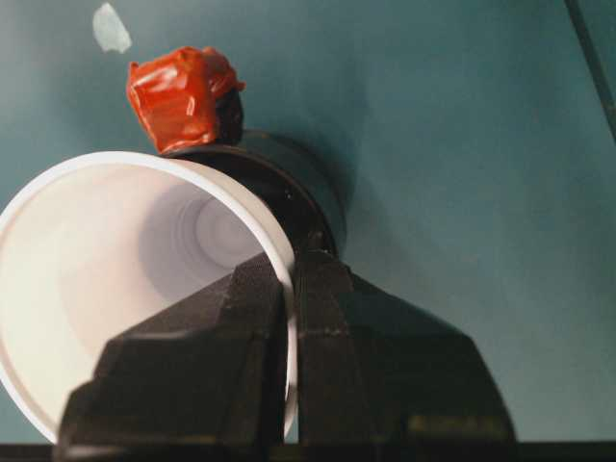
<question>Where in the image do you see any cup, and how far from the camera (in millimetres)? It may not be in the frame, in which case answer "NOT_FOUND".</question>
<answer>x=115, y=251, 159 millimetres</answer>
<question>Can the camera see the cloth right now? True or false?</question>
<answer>False.</answer>
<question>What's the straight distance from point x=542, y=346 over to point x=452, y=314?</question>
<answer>39 millimetres.</answer>
